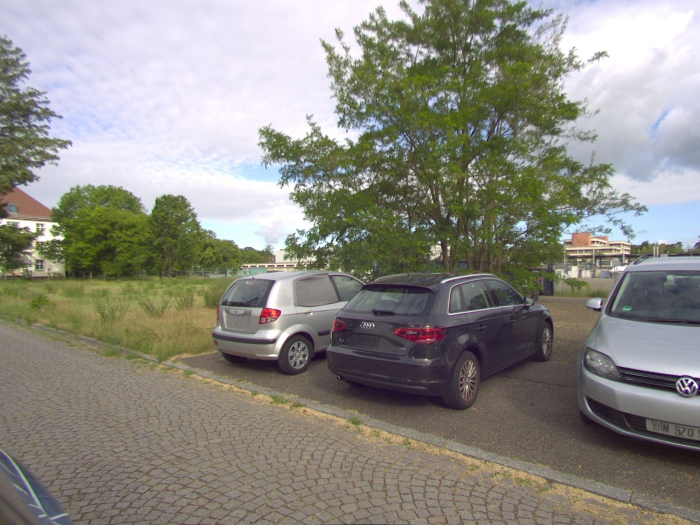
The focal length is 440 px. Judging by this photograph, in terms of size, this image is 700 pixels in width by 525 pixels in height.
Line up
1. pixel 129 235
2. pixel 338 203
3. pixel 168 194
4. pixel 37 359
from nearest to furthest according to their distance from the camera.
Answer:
1. pixel 37 359
2. pixel 338 203
3. pixel 168 194
4. pixel 129 235

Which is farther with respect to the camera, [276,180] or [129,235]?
[129,235]

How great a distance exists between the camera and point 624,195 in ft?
45.8

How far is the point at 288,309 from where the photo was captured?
639cm

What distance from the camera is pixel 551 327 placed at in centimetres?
676

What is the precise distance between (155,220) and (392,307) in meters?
59.3

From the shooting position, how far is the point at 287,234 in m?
11.8

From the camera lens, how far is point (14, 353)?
27.3 feet

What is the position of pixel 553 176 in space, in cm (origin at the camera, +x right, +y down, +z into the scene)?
(537, -219, 1125)

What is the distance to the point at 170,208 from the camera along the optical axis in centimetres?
5706

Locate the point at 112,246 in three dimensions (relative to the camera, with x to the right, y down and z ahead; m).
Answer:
(-34.18, -2.19, 64.58)

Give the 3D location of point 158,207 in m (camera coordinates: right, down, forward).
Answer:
(-24.70, -6.92, 57.54)

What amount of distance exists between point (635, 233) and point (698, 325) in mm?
12238

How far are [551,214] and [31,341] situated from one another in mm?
12765

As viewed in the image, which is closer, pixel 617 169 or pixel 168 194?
pixel 617 169

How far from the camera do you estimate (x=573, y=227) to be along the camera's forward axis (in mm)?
13308

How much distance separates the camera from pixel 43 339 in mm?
10345

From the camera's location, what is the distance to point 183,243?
5687 cm

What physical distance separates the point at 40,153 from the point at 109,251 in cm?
2276

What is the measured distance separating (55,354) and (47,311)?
803 centimetres

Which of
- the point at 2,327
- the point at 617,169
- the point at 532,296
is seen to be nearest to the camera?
the point at 532,296

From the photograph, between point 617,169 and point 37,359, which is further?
point 617,169

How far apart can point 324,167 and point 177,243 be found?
4876 centimetres
